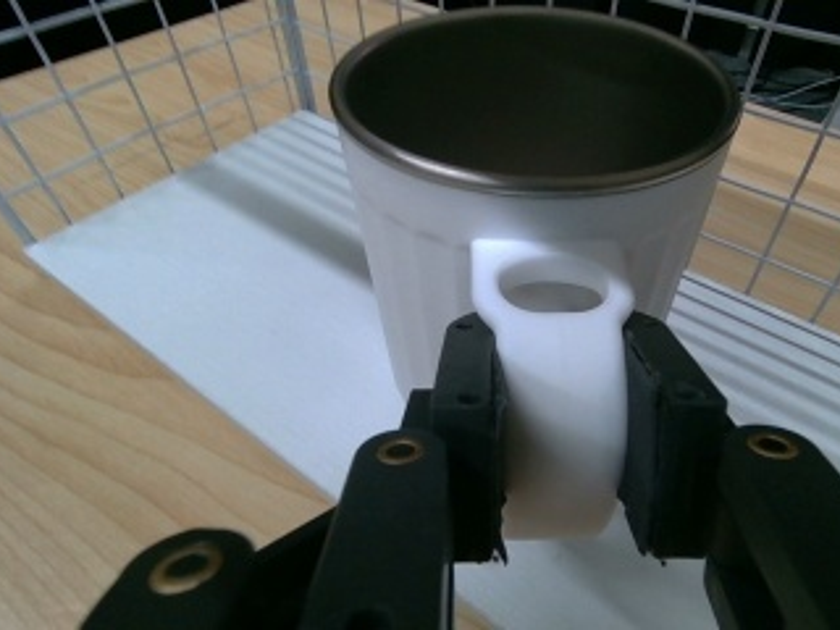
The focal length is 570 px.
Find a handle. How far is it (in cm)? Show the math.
Location: (552, 290)
Opposite edges: (551, 245), (551, 536)
Span in the image = 536 − 245 = 291 px
Real span ≈ 4.5 cm
Depth = focal length × real span ÷ span in the image = 570 × 4.5 ÷ 291 = 8.8 cm
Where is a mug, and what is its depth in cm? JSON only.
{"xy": [536, 122], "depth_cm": 17.2}
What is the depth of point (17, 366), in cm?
21.3
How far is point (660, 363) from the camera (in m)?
0.076
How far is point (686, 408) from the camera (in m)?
0.067
